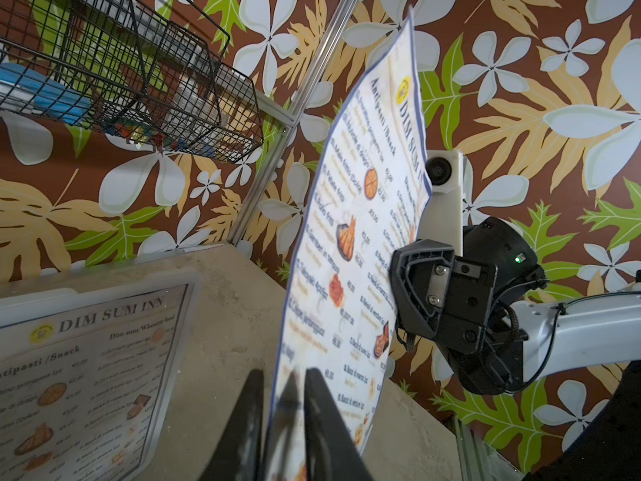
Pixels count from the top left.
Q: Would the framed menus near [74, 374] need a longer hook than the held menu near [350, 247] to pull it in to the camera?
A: yes
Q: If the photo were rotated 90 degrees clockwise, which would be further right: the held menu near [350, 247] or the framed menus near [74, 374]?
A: the held menu
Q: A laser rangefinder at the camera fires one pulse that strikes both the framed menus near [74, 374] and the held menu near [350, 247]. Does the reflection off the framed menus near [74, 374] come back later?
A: yes
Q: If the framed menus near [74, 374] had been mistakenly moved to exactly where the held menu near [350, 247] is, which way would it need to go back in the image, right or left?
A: left
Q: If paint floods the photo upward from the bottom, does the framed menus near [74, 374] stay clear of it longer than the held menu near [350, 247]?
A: no
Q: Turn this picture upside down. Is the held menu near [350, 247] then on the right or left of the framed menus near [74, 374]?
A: left
